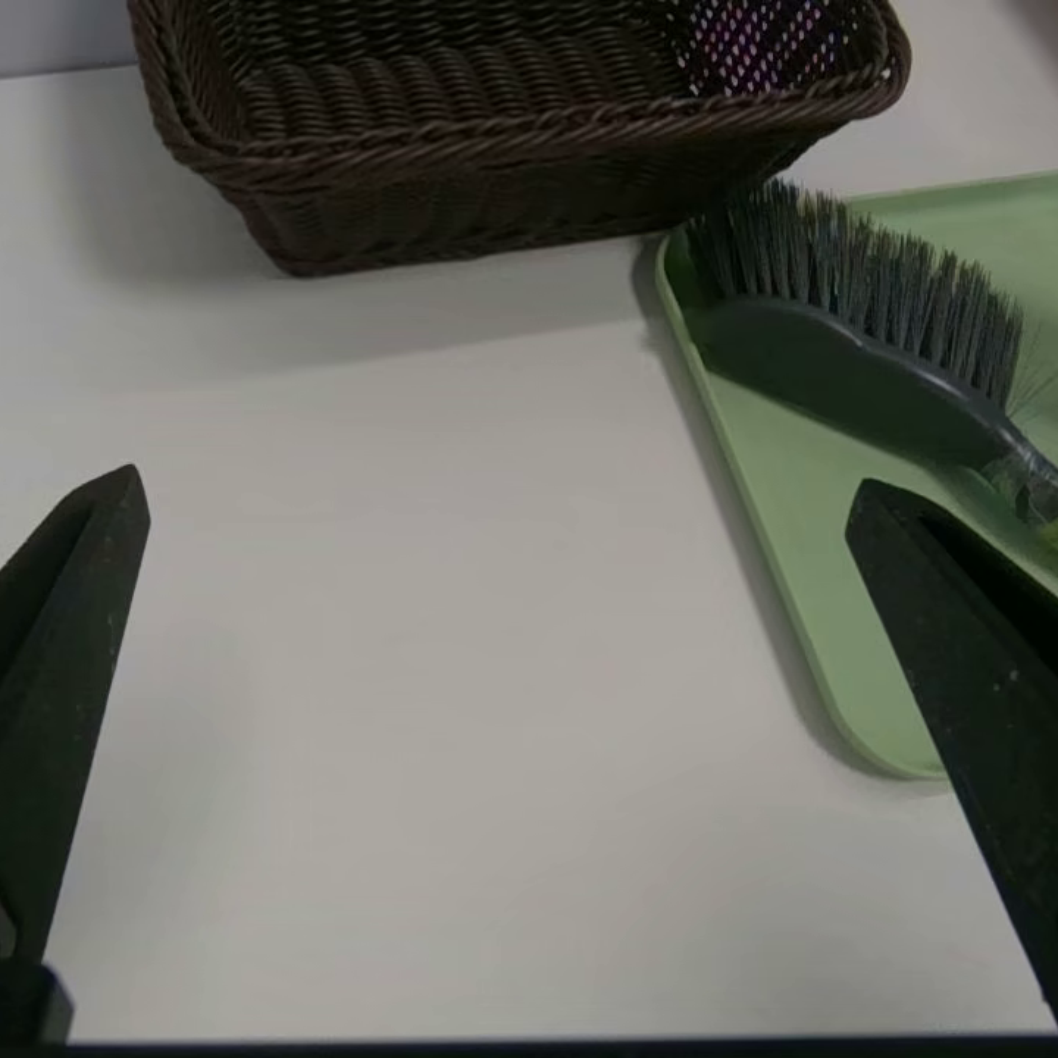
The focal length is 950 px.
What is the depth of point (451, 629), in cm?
35.9
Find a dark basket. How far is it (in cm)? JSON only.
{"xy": [412, 130], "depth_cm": 33.5}
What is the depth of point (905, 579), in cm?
11.3
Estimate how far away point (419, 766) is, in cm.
33.5
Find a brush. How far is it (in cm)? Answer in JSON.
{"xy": [857, 325], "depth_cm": 37.4}
